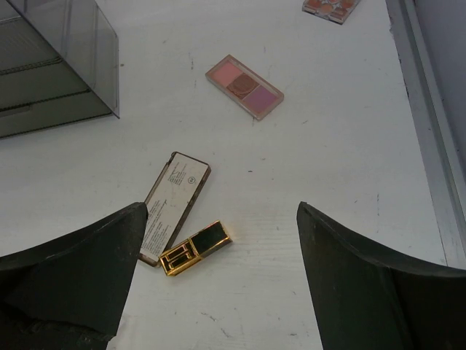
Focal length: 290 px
[request] How far are the fingers' ends from the square-edged gold-black lipstick tube?
[reply] 14.9 cm
[request] What distance lies between the multicolour palette at [230, 76] and the tips of the gripper?
[reply] 27.9 cm
